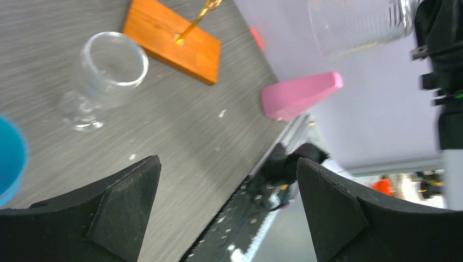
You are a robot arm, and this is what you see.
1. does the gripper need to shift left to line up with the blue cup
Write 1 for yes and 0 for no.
1
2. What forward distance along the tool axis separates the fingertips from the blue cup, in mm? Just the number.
30
